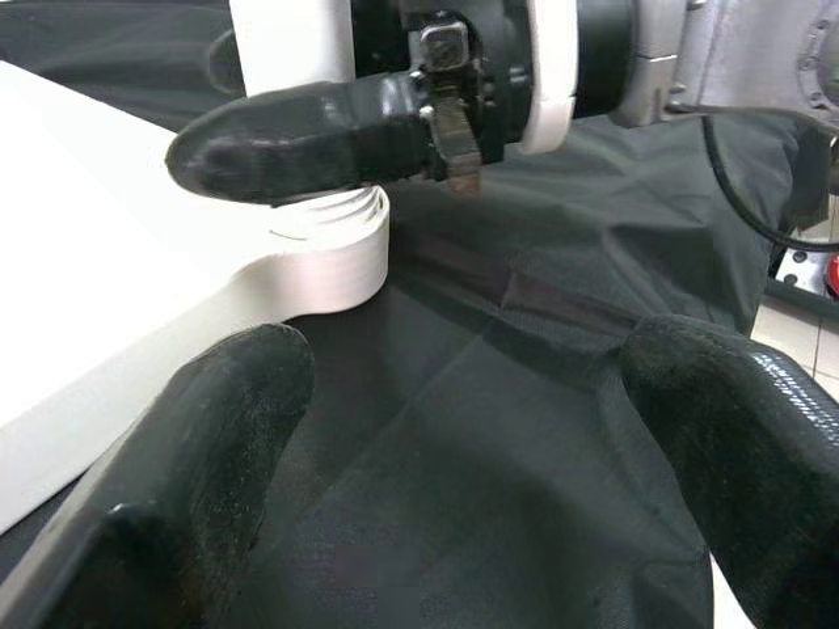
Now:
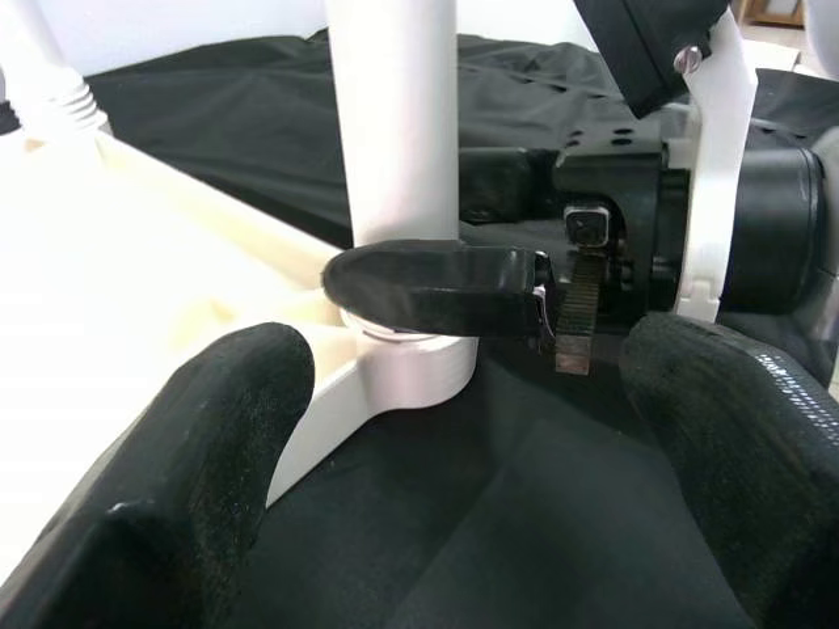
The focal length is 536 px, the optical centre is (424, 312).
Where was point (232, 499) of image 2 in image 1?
on the gripper
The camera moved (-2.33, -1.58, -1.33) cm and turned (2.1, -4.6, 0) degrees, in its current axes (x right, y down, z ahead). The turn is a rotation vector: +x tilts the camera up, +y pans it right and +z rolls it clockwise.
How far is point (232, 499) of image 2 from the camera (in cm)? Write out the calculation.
Match in image 1: it moves with the camera, so can't triangulate
Depth ~ 6.9 cm
